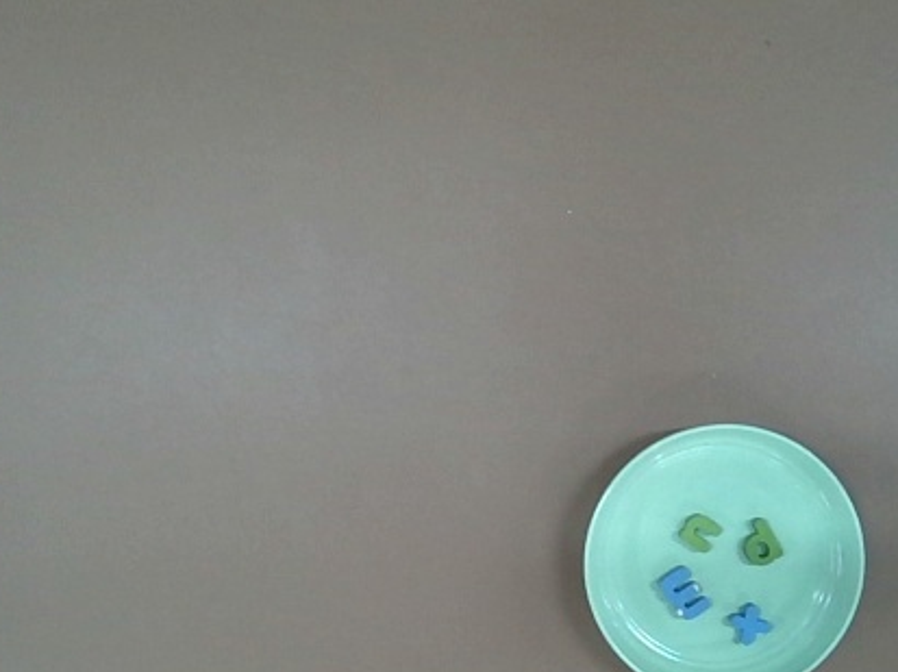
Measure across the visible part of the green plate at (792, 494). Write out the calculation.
Actual span ~ 20.1 cm
Opposite edges: (583, 562), (866, 562)
Span in pixels = 866 - 583 = 283 px
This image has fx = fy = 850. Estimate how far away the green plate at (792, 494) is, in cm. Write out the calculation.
Distance = focal length * actual span / span in pixels = 850 * 20.1 / 283 = 60.4 cm
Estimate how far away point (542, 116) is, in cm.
61.3
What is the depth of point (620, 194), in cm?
61.5
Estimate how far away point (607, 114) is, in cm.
61.2
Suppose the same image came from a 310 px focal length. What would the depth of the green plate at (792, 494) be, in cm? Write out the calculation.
Distance = focal length * actual span / span in pixels = 310 * 20.1 / 283 = 22.0 cm
